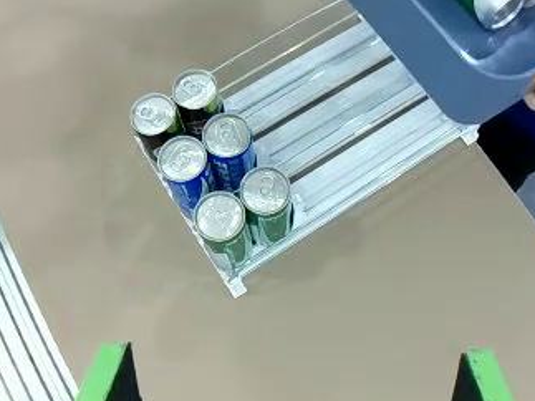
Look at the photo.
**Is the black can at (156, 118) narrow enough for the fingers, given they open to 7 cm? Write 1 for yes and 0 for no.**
1

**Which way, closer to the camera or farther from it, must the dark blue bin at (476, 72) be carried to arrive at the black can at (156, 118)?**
farther

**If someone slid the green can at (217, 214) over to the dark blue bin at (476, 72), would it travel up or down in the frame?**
up

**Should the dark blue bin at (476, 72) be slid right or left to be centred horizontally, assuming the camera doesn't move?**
left

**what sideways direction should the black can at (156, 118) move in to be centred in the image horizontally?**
right

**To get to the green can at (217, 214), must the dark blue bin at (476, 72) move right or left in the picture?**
left

